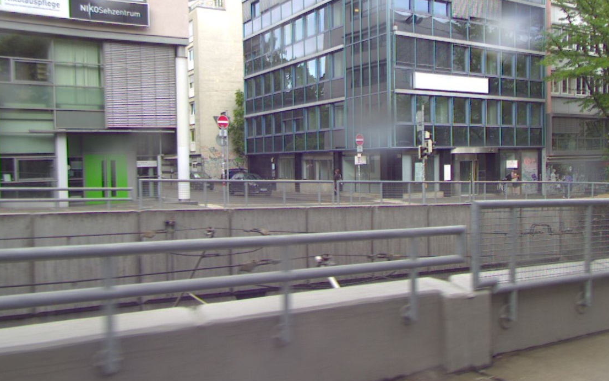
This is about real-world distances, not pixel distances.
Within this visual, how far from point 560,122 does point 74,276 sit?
38078 millimetres

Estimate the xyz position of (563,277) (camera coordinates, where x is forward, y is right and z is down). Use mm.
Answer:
(4639, 2137, 692)

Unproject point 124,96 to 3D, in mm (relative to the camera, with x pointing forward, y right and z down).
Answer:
(22317, -7561, -3773)

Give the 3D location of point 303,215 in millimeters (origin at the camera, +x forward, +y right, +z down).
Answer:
(12811, -45, 560)

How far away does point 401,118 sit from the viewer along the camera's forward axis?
31.1m

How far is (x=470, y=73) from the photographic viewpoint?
34.0 meters

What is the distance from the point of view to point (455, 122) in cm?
3358

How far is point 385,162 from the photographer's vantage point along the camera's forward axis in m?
31.3

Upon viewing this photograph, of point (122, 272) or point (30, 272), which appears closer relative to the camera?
point (30, 272)

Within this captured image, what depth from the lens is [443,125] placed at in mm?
32903

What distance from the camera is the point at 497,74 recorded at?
1406 inches

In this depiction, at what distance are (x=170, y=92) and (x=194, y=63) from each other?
110 ft

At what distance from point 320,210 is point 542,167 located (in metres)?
31.2

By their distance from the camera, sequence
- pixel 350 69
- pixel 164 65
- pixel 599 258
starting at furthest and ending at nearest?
pixel 350 69 → pixel 164 65 → pixel 599 258

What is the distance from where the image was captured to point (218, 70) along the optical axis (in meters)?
56.1

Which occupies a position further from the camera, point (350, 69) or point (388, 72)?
point (350, 69)

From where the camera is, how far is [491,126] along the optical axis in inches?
1404

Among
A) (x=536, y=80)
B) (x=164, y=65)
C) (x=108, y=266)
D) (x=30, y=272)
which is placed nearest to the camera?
(x=30, y=272)

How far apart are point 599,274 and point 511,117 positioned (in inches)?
1342

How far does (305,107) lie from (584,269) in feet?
110

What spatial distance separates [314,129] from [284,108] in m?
4.15

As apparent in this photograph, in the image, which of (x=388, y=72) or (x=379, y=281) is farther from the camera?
(x=388, y=72)

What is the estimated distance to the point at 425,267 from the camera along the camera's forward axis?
15148mm
